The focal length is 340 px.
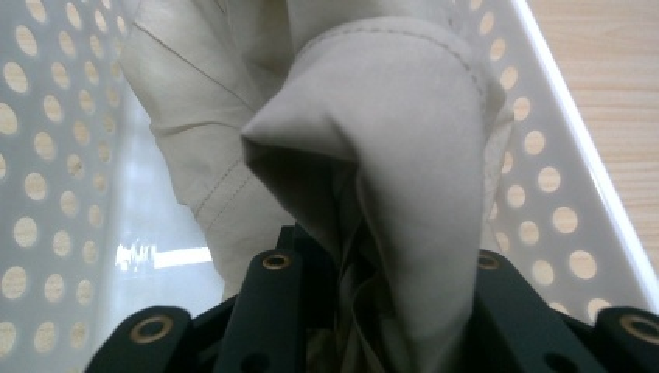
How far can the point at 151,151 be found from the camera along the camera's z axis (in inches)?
6.16

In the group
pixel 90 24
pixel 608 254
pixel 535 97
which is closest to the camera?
pixel 608 254

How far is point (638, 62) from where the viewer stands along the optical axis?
238mm

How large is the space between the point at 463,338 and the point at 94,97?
155mm

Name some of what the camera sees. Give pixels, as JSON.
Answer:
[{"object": "cloth", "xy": [397, 193]}]

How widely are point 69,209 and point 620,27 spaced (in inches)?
14.14

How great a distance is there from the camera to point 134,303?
0.434 ft

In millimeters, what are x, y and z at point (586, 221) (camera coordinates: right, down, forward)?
(76, 10, 99)

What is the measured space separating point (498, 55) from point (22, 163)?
16.5 cm

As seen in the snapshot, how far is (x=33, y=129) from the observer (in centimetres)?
10.2

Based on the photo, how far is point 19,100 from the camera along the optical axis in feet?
0.320

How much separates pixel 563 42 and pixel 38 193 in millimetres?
304

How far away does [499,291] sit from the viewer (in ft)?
0.215

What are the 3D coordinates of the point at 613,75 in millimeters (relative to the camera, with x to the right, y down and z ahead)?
(194, -76, 229)

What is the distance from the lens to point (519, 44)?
0.122 metres

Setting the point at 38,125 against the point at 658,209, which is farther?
the point at 658,209

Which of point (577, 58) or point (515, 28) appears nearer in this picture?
point (515, 28)

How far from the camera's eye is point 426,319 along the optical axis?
61 millimetres
